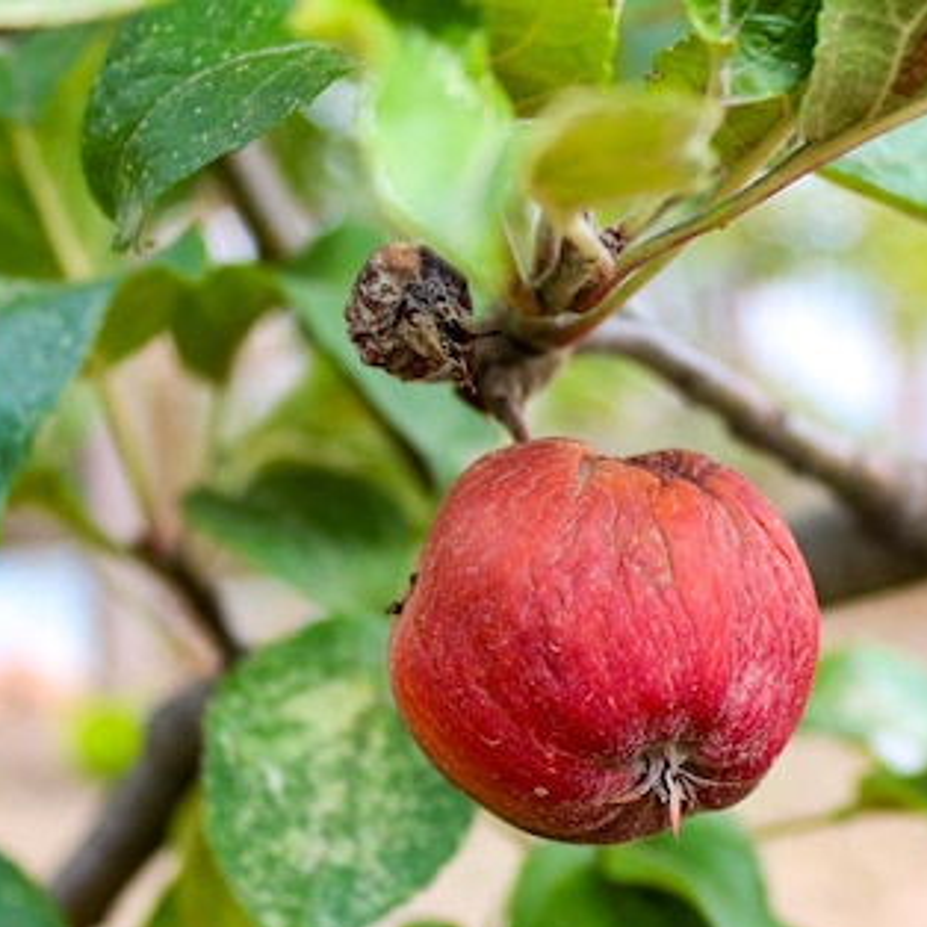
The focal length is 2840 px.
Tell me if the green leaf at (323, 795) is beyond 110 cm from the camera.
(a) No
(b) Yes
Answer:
(a) No
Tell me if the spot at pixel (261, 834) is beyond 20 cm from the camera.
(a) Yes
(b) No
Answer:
(a) Yes
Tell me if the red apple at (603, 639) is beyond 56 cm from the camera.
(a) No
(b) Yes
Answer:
(a) No
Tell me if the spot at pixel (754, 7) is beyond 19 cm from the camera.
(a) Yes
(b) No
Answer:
(a) Yes
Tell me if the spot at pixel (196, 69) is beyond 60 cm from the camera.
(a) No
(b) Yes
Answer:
(a) No
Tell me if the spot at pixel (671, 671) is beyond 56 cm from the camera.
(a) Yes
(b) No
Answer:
(b) No
